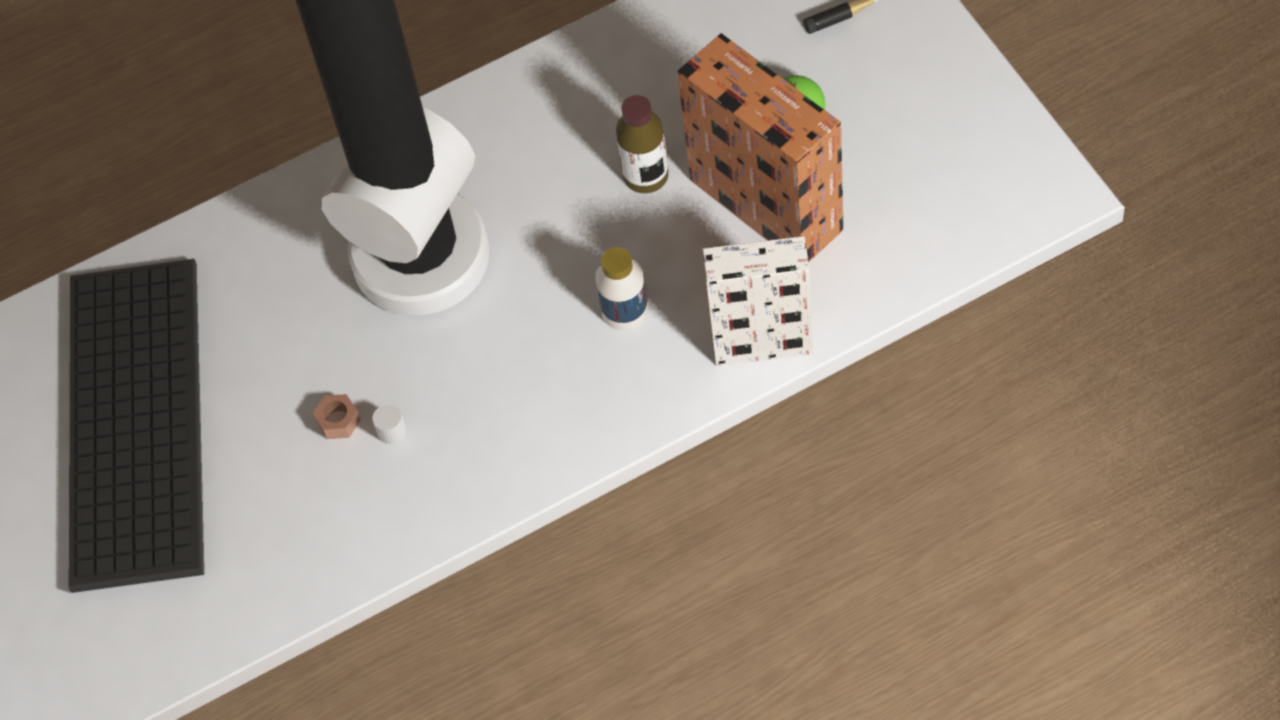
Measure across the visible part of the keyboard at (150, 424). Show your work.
Real size: about 13.1 cm
Edge pixels: (69, 427), (200, 423)
Size in pixels = sqrt((200 - 69)^2 + (427 - 423)^2) = 131 px
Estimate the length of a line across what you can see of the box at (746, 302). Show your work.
Real size: about 9.7 cm
Edge pixels: (709, 307), (810, 295)
Size in pixels = sqrt((810 - 709)^2 + (307 - 295)^2) = 102 px
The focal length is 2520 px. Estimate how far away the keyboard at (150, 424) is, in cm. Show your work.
Depth = focal length * real size / size in pixels = 2520 * 13.1 / 131 = 252.0 cm
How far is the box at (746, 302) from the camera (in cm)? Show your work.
Depth = focal length * real size / size in pixels = 2520 * 9.7 / 102 = 239.6 cm
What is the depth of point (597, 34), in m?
2.716
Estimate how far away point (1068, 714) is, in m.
3.016
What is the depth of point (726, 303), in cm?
239.7
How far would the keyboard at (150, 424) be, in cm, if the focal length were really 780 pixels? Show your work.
Depth = focal length * real size / size in pixels = 780 * 13.1 / 131 = 78.0 cm
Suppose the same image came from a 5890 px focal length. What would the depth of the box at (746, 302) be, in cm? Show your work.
Depth = focal length * real size / size in pixels = 5890 * 9.7 / 102 = 560.1 cm
